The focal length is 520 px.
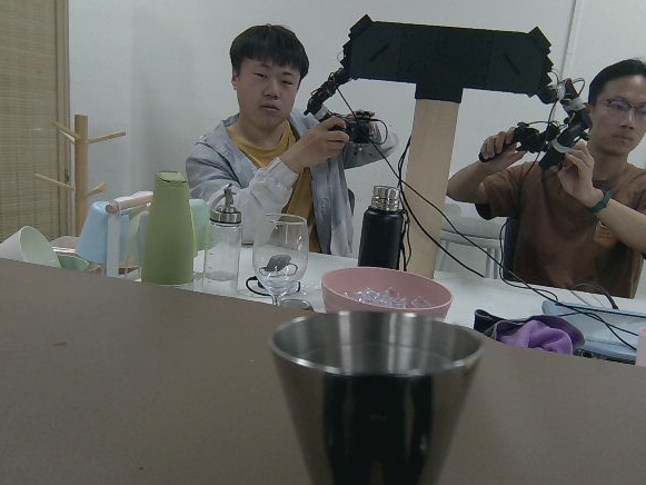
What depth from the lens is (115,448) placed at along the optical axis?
33.8 centimetres

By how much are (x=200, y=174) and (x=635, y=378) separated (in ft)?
3.747

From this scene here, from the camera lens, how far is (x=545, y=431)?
41.1 cm

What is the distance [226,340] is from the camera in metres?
0.515

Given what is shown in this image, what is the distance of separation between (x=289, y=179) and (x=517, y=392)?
33.10 inches

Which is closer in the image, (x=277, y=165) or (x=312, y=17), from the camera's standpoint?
(x=277, y=165)

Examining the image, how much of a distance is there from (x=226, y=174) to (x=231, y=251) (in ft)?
1.904

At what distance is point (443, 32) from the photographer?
1071 millimetres

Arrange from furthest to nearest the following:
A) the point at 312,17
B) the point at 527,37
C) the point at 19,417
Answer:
the point at 312,17 > the point at 527,37 > the point at 19,417

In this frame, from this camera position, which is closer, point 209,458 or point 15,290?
point 209,458

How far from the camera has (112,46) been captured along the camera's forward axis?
2525mm

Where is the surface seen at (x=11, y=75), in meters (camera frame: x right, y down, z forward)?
(-0.964, -0.519, 1.605)

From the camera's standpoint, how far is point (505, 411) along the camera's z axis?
1.430 feet

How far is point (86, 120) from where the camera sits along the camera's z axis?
104.8cm

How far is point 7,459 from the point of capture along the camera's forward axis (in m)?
0.317

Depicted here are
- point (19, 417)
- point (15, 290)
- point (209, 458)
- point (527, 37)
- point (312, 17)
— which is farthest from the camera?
point (312, 17)

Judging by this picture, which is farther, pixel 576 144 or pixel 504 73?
pixel 576 144

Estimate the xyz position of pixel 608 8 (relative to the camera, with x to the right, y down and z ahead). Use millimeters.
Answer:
(1195, -980, 2150)

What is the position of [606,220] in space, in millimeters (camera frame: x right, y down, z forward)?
(719, -55, 1307)

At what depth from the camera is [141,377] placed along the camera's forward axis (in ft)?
1.410

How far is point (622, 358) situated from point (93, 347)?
73.8 cm

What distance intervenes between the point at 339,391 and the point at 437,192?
101.6 centimetres

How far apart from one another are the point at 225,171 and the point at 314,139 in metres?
0.320
